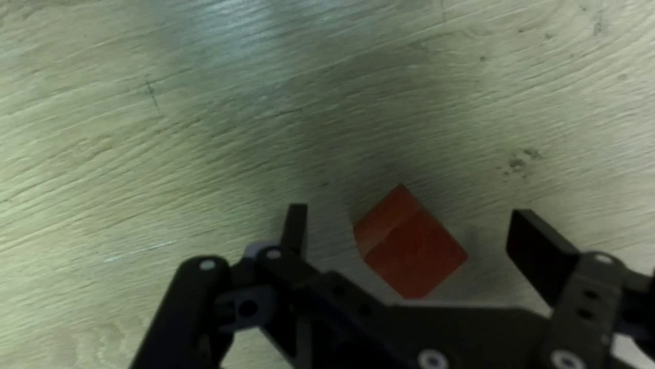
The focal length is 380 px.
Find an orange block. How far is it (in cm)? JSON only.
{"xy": [410, 250], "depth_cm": 18.0}
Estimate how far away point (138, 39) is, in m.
0.188
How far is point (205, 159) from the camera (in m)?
0.207
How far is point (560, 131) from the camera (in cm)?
21.5
